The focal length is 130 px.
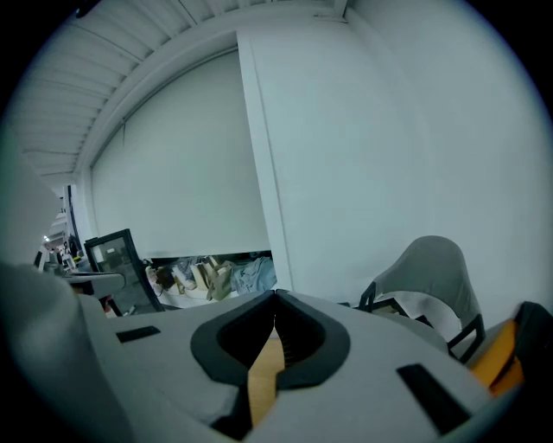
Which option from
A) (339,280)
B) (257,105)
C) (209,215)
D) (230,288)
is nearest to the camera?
(257,105)

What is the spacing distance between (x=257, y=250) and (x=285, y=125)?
89.0 cm

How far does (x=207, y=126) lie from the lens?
84.1cm

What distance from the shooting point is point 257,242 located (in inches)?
40.19

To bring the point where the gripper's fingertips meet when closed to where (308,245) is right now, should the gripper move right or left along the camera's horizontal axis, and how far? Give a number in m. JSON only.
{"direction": "right", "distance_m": 0.212}

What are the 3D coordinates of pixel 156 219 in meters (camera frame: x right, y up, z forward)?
(-1.236, 0.062, 1.085)

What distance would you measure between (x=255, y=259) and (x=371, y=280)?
1014 mm

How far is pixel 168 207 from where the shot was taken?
3.396 feet

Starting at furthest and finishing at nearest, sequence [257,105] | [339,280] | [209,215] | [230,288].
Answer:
[209,215], [230,288], [339,280], [257,105]

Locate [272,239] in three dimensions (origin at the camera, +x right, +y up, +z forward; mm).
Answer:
(-19, -86, 794)

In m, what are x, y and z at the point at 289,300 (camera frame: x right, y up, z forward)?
(0.010, -0.053, 0.085)

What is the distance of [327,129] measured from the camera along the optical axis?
61.9 centimetres

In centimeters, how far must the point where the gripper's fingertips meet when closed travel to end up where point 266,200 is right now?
67.0

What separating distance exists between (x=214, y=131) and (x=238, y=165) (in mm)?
361

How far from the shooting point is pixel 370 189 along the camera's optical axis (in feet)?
2.185

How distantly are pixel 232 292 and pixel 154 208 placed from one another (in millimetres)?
1162

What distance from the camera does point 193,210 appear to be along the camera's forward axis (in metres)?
1.014

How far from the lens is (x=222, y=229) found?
1.027 metres

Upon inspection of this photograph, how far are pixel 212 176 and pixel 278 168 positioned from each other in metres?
0.567

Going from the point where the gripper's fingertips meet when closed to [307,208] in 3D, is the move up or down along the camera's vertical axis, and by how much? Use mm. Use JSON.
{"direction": "up", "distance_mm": 147}

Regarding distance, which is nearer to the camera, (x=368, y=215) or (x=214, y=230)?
(x=368, y=215)

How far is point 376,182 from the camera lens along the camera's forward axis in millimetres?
650

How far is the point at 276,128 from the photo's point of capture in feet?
2.137

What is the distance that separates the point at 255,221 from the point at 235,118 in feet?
2.718

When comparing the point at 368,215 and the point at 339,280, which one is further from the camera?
the point at 339,280

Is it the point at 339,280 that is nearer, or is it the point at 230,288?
the point at 339,280

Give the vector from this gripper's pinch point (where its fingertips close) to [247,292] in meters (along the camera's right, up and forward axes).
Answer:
(-0.198, -0.435, 0.780)
